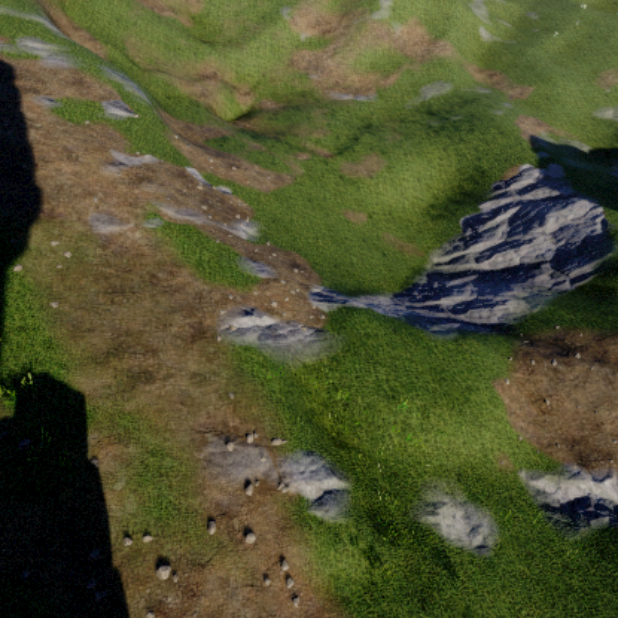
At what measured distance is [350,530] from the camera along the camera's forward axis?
50.8 ft

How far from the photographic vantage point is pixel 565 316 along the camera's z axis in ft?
84.6

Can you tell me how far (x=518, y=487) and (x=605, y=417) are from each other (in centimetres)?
607

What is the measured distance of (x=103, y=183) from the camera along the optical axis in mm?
22649

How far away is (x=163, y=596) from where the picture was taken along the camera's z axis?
42.0ft

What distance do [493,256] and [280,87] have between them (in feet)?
88.7

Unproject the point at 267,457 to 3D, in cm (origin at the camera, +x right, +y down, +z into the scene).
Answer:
(-131, 470, 1620)

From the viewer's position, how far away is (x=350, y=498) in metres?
16.6

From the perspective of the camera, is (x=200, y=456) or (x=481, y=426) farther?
(x=481, y=426)

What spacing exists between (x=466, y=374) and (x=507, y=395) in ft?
6.39

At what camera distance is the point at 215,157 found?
3111 centimetres

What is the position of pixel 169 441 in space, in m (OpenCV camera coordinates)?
(-4.31, 3.99, 15.58)

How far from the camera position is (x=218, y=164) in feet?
99.8

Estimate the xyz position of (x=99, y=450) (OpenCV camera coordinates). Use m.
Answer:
(-6.07, 3.99, 14.71)

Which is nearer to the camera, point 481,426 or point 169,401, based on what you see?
point 169,401

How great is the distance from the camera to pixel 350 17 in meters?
47.8

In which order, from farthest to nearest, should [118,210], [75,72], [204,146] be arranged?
[204,146] → [75,72] → [118,210]

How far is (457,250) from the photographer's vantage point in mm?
33573

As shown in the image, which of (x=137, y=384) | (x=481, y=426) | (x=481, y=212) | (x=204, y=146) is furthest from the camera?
(x=481, y=212)

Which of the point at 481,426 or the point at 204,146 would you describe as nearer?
the point at 481,426

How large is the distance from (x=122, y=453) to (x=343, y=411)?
8.26 m

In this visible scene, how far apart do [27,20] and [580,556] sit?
39.9 meters

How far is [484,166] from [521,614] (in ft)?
106
